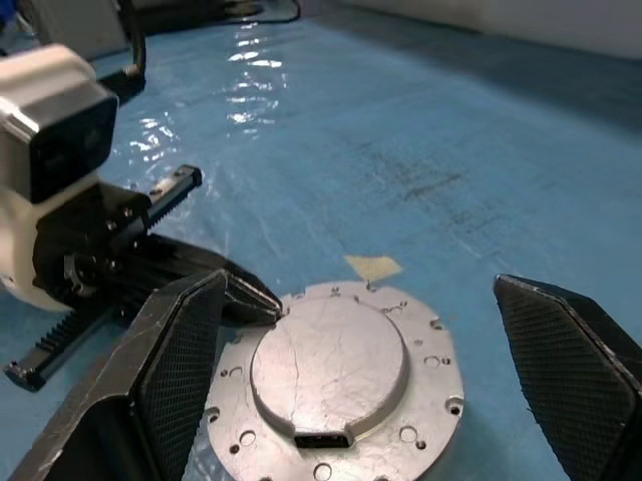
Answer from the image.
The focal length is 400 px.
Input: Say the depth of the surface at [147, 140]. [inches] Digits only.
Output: 15.5
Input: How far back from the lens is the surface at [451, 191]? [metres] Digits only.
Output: 0.287
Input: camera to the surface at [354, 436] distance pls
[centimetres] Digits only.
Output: 11.9
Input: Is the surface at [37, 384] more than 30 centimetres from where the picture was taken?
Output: No
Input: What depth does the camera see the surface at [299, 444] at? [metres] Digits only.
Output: 0.118
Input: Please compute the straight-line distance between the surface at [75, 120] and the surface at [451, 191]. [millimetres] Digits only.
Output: 235
